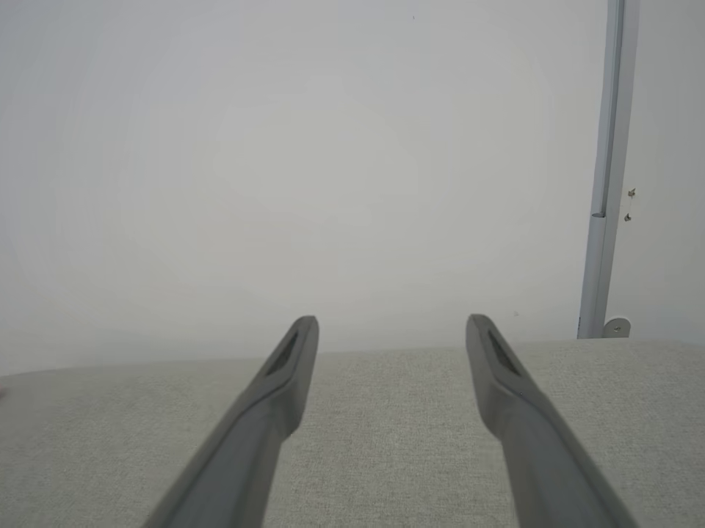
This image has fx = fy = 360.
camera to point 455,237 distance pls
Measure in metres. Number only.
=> 0.522
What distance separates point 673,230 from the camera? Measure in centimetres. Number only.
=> 51.7
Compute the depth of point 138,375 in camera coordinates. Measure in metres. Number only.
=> 0.496
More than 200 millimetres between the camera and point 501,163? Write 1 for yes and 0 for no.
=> 1
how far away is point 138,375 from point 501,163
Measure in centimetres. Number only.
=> 56.0
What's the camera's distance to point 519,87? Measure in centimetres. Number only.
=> 44.0
